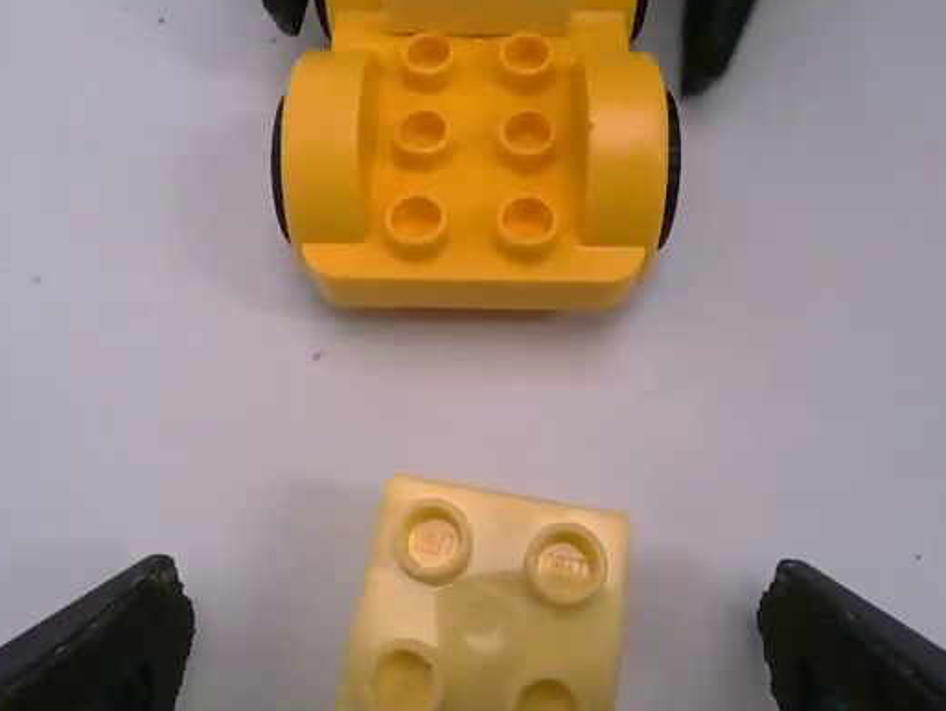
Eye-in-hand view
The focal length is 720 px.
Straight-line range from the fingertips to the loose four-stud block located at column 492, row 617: 0.9 cm.
